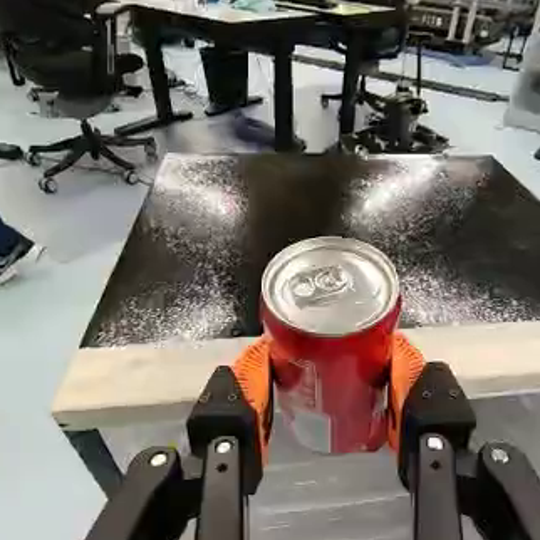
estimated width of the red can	4.7 centimeters
